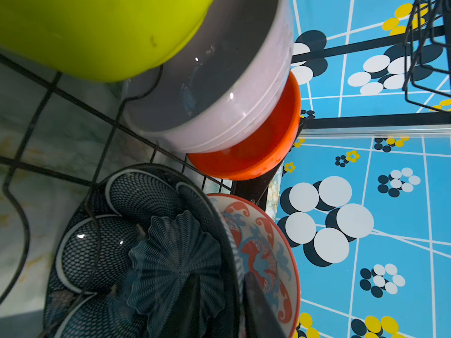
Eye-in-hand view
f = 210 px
Query: Suppose the photo fades out column by column, beginning on the right. Is the lime-green bowl near (x=98, y=24) gone before the middle of the picture?
Result: No.
Query: If you read the photo like a line of Hebrew text, does the lime-green bowl near (x=98, y=24) come after or before the middle?
Result: After.
